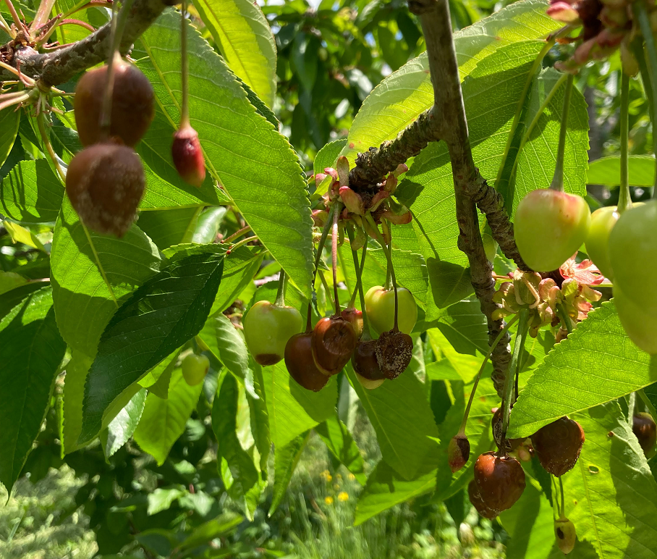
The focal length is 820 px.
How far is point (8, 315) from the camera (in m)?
0.354
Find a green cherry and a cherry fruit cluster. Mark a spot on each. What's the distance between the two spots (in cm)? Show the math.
Green cherry: at (550, 227), depth ~ 20.1 cm
Cherry fruit cluster: at (109, 148), depth ~ 16.6 cm
Difference across the image ~ 10.0 cm
Depth difference = 20.1 - 16.6 = 3.5 cm
Distance = sqrt(difference across the image**2 + depth difference**2) = sqrt(10.0**2 + 3.5**2) = 10.6 cm
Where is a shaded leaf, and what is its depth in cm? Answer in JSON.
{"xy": [150, 329], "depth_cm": 27.4}
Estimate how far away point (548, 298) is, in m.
0.274
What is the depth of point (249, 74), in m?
0.312
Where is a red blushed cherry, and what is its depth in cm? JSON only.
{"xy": [121, 103], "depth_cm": 17.0}
